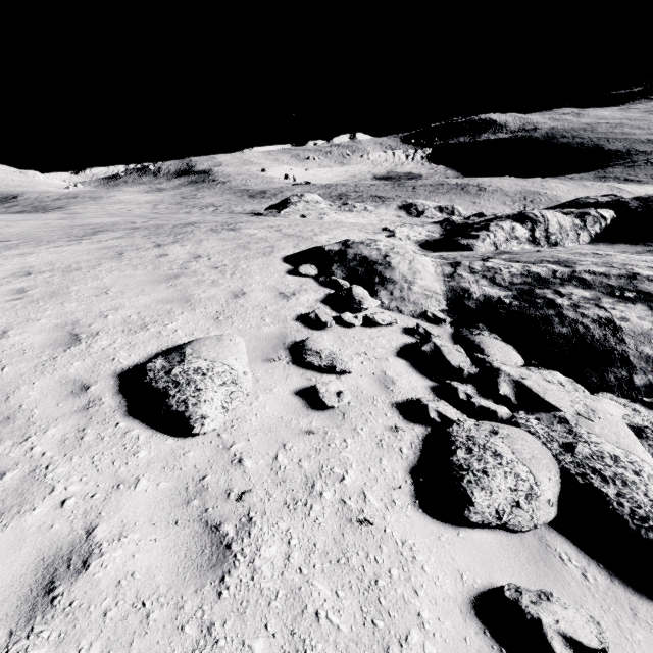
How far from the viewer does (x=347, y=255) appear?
10.0 metres

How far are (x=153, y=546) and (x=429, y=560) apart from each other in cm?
235

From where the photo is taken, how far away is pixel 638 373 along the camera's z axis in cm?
627

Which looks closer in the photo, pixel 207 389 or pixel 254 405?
pixel 207 389

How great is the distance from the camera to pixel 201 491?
10.3 ft

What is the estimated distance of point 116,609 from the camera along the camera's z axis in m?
2.26

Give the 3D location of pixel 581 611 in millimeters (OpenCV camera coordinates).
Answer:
(2015, 2257, 2584)

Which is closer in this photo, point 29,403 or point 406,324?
point 29,403

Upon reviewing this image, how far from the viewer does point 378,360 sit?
591 cm

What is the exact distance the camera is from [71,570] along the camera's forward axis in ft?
7.95

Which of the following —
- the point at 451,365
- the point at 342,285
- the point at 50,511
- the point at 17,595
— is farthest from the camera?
the point at 342,285

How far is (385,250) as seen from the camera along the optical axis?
10086 mm

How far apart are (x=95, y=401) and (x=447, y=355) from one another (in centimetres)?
536

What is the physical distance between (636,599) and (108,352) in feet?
22.0

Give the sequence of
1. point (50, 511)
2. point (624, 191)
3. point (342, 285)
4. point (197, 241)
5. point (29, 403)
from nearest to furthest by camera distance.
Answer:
1. point (50, 511)
2. point (29, 403)
3. point (342, 285)
4. point (197, 241)
5. point (624, 191)

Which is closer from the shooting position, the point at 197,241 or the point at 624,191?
the point at 197,241

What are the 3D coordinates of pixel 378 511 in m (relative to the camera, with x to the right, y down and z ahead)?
(0.51, 1.85, 3.26)

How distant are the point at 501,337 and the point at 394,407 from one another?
13.1 feet

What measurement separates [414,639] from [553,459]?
275 cm

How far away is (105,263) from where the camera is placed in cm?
880

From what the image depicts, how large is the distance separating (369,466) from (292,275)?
22.2ft

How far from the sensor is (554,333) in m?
6.99

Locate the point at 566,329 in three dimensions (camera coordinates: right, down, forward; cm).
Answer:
(513, 5, 698)
